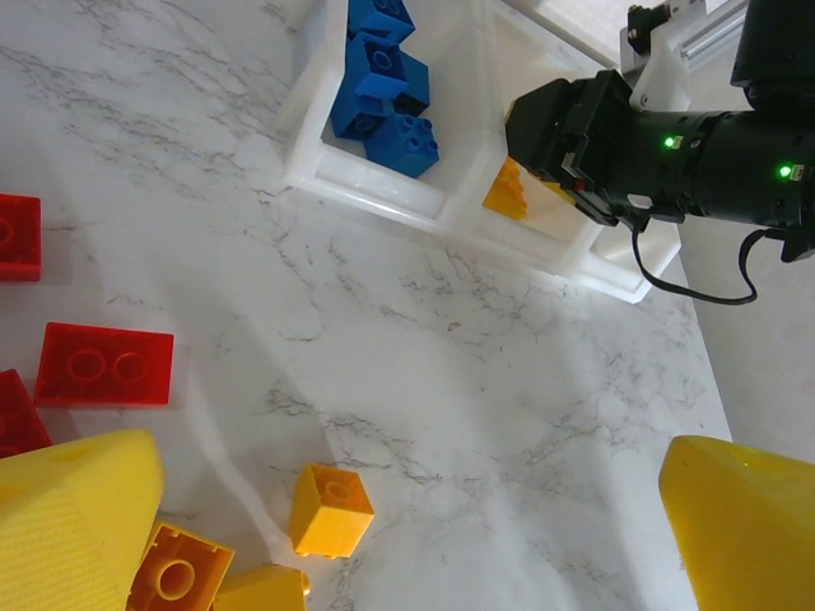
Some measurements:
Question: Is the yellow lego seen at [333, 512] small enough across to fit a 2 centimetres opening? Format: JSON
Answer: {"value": false}

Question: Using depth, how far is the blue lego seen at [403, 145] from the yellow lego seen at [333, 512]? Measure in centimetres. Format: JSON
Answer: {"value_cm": 22.5}

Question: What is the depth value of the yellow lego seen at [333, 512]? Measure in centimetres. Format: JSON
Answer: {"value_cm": 23.6}

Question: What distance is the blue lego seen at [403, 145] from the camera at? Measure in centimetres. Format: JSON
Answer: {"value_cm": 32.8}

